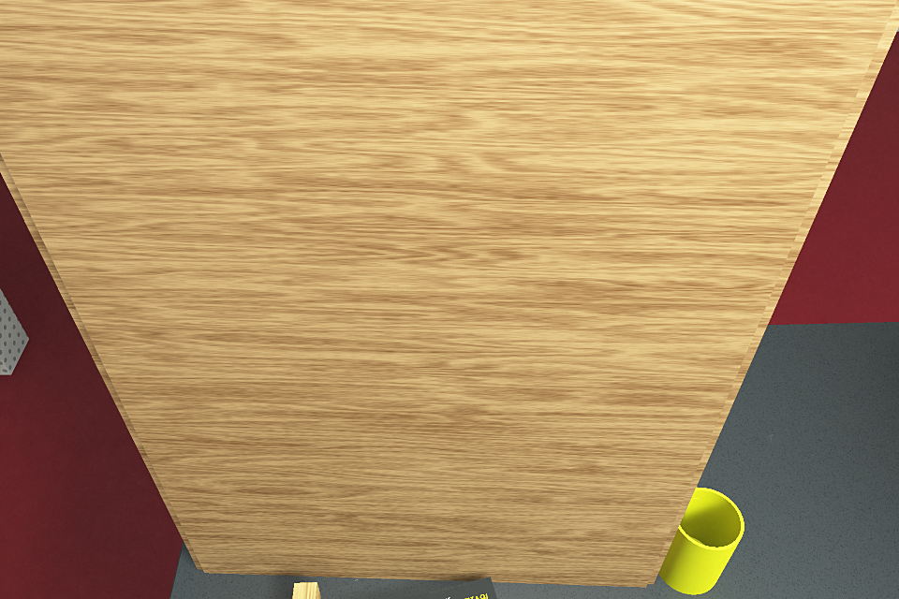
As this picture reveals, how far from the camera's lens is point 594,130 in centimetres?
41.0

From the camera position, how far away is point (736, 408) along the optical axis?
3.173 ft

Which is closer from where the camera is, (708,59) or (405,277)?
(708,59)

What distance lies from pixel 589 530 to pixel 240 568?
14.68 inches

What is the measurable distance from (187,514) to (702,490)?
0.518m

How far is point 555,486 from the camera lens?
662mm

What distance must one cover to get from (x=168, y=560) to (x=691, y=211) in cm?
135.4

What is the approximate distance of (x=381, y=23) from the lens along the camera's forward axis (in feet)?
1.219

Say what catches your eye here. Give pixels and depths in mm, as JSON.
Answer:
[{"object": "mug", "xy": [708, 529], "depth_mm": 807}]

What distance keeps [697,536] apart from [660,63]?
2.009ft

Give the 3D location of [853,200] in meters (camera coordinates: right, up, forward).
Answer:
(1.264, 0.309, 2.322)

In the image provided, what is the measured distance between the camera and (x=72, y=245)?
1.577ft

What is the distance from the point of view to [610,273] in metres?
0.483

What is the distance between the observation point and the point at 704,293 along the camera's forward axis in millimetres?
493

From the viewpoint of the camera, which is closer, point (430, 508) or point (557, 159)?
point (557, 159)

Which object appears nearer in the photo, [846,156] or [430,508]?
[430,508]

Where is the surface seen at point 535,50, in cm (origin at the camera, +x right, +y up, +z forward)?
(4.4, 12.7, 37.9)

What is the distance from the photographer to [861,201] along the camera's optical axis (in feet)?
7.607
